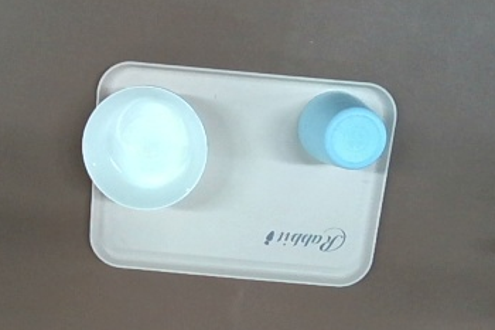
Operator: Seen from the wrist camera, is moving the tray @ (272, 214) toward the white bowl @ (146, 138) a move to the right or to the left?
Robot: left
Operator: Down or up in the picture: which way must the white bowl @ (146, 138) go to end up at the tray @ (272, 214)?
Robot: down
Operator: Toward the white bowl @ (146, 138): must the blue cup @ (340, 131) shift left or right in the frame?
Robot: left
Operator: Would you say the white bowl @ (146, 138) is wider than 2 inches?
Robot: Yes
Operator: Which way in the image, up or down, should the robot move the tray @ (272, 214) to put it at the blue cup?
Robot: up
